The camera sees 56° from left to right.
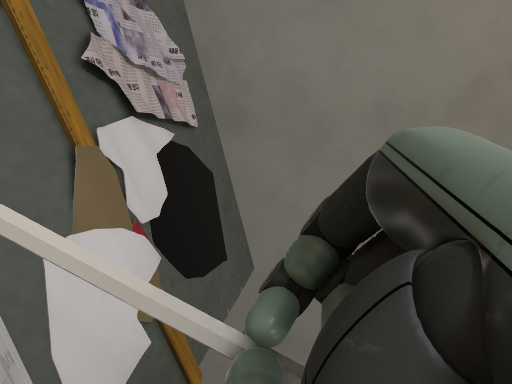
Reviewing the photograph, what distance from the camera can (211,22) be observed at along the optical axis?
2007mm

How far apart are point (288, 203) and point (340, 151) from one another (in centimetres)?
31.1

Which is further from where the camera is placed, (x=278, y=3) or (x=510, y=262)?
(x=278, y=3)

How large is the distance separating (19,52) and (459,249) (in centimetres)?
47.1

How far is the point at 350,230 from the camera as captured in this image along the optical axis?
177mm

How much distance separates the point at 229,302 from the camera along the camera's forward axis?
88.7 centimetres

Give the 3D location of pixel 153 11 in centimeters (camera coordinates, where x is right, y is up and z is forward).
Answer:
(-17.8, 31.3, 84.1)

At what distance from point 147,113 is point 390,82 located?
1426 millimetres

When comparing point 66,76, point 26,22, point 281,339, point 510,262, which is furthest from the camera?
point 66,76

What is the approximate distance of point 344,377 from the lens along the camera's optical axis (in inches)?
3.72

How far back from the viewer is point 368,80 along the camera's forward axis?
76.17 inches

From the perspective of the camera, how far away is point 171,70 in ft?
2.766

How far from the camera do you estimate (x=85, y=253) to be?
0.187m

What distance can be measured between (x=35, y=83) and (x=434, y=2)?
1.751m

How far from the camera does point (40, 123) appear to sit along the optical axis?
0.463 meters

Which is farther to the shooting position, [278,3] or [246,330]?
[278,3]

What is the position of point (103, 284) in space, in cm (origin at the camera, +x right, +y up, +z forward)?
(-5.8, -3.5, 18.4)

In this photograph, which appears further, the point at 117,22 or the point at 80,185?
the point at 117,22

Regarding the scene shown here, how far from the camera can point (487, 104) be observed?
73.66 inches

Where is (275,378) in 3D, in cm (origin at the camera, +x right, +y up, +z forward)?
(0.7, -6.3, 16.4)

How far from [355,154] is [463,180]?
1933 mm

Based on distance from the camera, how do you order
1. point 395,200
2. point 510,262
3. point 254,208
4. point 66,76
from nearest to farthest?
1. point 510,262
2. point 395,200
3. point 66,76
4. point 254,208

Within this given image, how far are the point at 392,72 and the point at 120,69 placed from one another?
1.481 m
